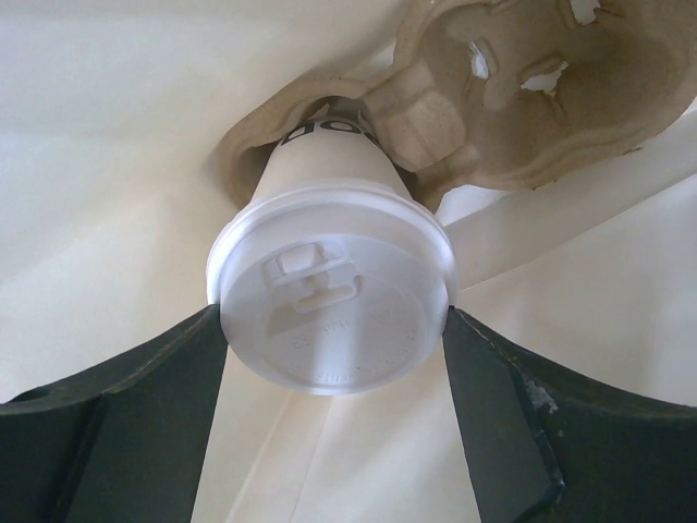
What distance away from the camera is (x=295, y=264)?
12.2 cm

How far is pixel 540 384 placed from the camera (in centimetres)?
8.2

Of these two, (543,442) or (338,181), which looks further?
(338,181)

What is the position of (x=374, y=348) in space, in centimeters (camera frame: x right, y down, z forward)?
(1.2, 2.8, 14.4)

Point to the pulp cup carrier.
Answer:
[545,76]

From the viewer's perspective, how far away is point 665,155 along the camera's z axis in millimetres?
217

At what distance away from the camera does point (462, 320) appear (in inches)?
5.10

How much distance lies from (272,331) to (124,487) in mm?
65

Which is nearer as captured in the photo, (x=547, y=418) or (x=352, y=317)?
(x=547, y=418)

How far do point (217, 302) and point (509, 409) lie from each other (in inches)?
3.63

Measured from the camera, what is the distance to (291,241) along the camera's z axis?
11.9 centimetres

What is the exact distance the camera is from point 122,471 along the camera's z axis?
77 millimetres

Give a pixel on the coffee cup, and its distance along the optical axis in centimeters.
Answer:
(326, 174), 13.7 centimeters

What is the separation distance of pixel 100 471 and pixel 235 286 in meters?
0.063

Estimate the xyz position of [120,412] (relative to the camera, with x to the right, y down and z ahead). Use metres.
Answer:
(-0.039, 0.026, 0.076)

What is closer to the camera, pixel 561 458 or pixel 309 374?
pixel 561 458

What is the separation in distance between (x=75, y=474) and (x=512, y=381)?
8.1 centimetres

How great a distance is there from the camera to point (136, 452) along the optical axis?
8.2 centimetres

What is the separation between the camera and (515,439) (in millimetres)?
89
